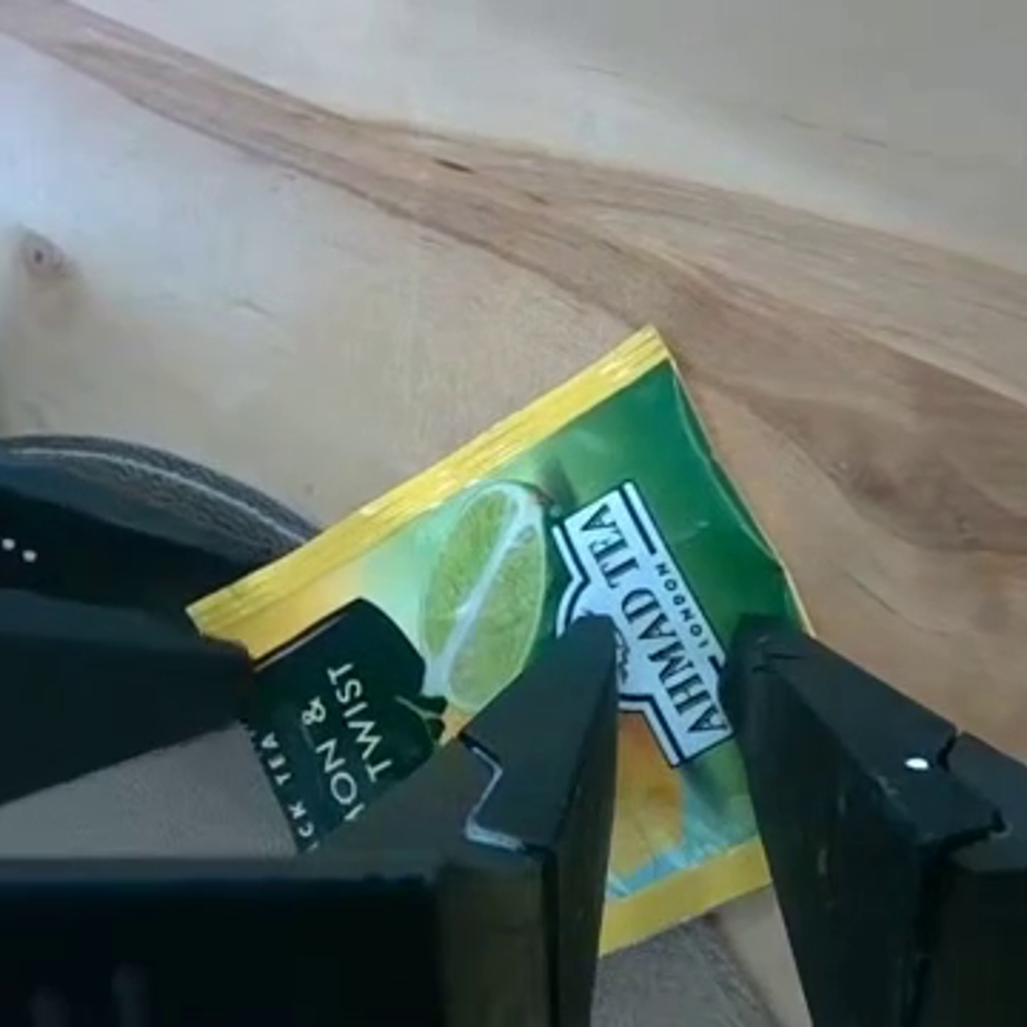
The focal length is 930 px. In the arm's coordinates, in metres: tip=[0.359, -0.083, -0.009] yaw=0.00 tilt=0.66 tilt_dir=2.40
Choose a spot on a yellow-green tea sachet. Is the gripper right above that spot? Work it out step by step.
Yellow-green tea sachet: pixel (514, 617)
Going straight down, the gripper lands at: (697, 669)
Gap right in the picture ≈ -0.019 m
Gap up in the picture ≈ 0.006 m
Picture right, in the arm's axes = (cos(yaw), sin(yaw)) = (cos(0.00), sin(0.00)) = (1.000, 0.000)
Picture up, in the arm's axes = (-sin(yaw), cos(yaw)) = (0.000, 1.000)
Move = gap right × picture right + gap up × picture up = -0.019 × (1.000, 0.000) + 0.006 × (0.000, 1.000) = (-0.019, 0.006) m
New position = tip + move = (0.359, -0.083) + (-0.019, 0.006) = (0.340, -0.077) m
Distance to move = √((-0.019)² + 0.006²) = 0.01992 m
Lined up (within 0.02 m)? 0.01992 < 0.02, so yes
